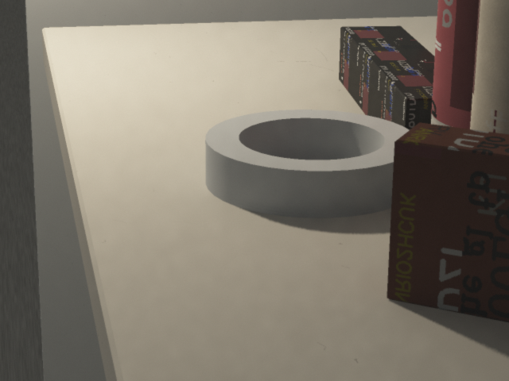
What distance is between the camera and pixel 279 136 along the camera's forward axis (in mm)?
689

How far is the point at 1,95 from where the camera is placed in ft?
11.20

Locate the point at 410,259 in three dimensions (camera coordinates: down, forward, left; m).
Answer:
(0.028, 0.509, -0.063)

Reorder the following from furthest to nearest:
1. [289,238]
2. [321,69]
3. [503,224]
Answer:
[321,69]
[289,238]
[503,224]

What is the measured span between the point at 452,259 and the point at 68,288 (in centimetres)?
73.7

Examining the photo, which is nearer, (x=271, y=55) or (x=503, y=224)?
(x=503, y=224)

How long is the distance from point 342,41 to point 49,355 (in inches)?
20.05

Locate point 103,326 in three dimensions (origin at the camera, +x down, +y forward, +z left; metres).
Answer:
(0.055, 0.506, 0.060)

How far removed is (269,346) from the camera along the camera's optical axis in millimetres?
477

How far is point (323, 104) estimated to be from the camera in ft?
2.65

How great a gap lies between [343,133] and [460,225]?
200mm

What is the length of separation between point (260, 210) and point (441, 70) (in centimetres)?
11.3

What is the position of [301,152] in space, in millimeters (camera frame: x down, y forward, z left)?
(-21, 696, -26)

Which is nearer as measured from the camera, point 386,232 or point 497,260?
point 497,260

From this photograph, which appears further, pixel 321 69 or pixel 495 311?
pixel 321 69

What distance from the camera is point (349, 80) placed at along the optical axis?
83.1 cm

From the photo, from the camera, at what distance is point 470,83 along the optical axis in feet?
1.98

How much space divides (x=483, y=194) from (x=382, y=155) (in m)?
0.14

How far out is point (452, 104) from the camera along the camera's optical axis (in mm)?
615

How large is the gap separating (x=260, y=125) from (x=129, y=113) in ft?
0.44

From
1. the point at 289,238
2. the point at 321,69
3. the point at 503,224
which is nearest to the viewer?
the point at 503,224

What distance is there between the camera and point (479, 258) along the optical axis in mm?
495

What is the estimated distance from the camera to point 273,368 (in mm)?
459
